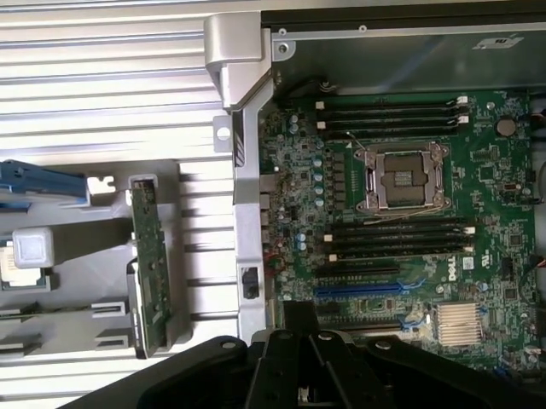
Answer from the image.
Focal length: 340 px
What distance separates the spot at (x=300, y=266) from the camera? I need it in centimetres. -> 35.8 cm
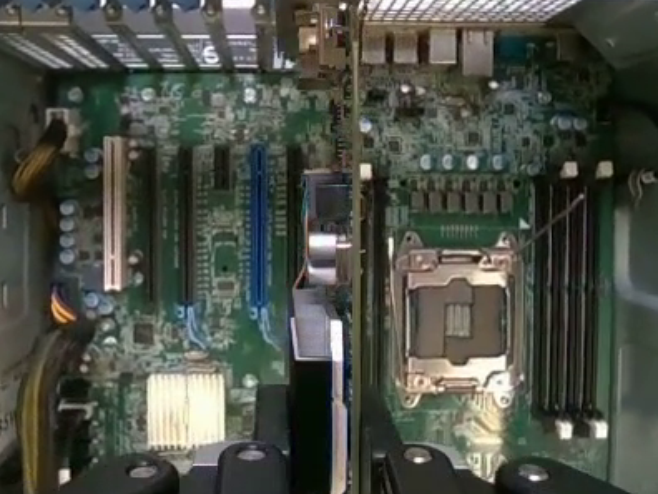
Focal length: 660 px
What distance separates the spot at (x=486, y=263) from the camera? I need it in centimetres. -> 38.8 cm
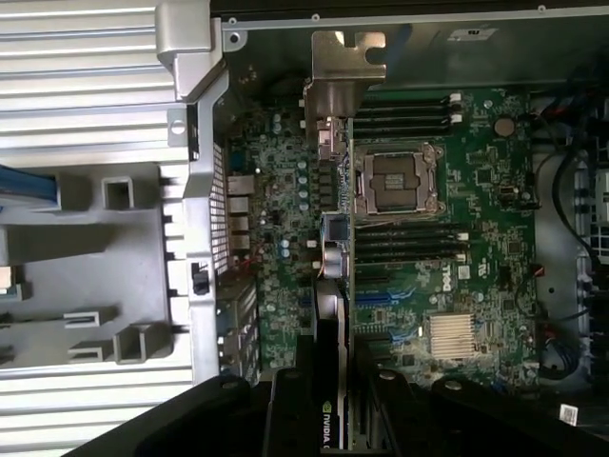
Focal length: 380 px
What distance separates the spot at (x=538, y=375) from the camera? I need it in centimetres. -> 38.4 cm
